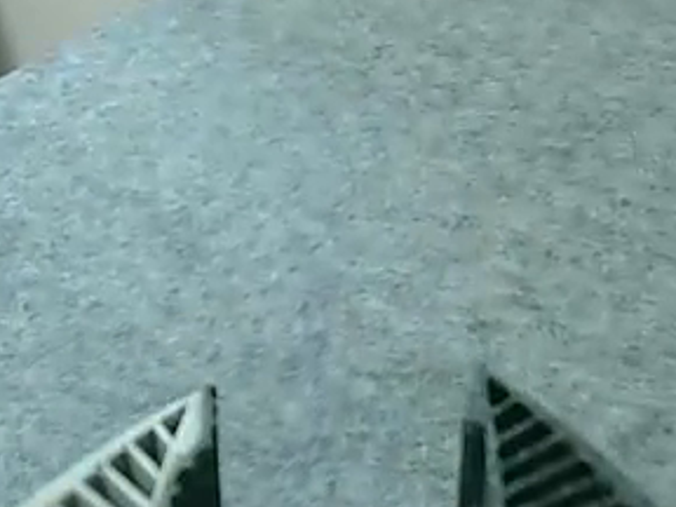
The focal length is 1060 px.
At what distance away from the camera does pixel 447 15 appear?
462 millimetres

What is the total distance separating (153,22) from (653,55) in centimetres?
22.5

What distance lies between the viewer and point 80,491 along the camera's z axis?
10.4cm

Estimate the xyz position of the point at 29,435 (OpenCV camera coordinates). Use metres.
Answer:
(-0.092, 0.054, 0.316)

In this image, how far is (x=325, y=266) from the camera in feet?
1.162

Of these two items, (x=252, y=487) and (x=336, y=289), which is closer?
(x=252, y=487)

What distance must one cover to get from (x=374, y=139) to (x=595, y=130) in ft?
0.268

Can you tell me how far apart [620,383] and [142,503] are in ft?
0.729

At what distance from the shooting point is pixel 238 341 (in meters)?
0.334

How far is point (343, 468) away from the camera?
11.55 inches

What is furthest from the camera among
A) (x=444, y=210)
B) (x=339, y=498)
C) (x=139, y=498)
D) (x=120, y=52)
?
(x=120, y=52)

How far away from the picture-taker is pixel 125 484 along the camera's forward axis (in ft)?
0.351

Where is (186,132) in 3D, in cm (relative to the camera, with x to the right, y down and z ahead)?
(-6.1, -4.8, 42.2)

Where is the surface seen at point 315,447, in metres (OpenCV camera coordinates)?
(-0.006, 0.055, 0.300)

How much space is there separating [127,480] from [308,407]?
203 millimetres

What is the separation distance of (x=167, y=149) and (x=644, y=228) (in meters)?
0.184

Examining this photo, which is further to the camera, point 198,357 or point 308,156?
point 308,156

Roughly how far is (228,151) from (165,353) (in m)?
0.104

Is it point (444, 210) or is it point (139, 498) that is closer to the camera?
point (139, 498)

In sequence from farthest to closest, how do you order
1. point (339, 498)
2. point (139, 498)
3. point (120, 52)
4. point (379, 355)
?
1. point (120, 52)
2. point (379, 355)
3. point (339, 498)
4. point (139, 498)

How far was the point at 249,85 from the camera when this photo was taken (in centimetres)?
44.2

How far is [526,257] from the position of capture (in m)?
0.345

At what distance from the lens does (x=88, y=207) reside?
0.394m
